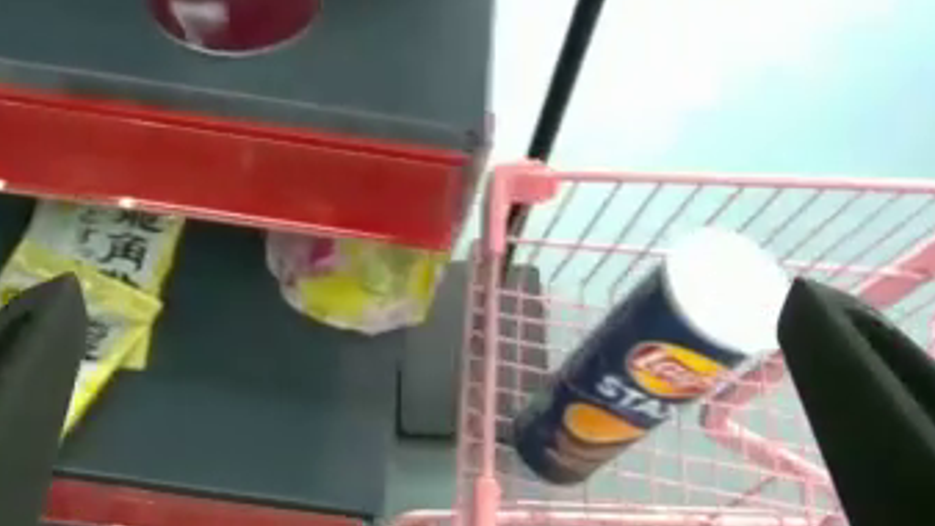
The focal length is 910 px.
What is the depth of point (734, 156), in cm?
163.5
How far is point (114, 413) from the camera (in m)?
0.701
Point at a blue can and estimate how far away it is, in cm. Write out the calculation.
Position in the image: (698, 314)
Endpoints: (603, 319), (690, 400)
Span in pixels = sqrt((690 - 603)**2 + (400 - 319)**2) = 119 px
Actual span ~ 6.2 cm
Depth = focal length * actual span / span in pixels = 910 * 6.2 / 119 = 47.4 cm
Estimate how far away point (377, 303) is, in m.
0.721
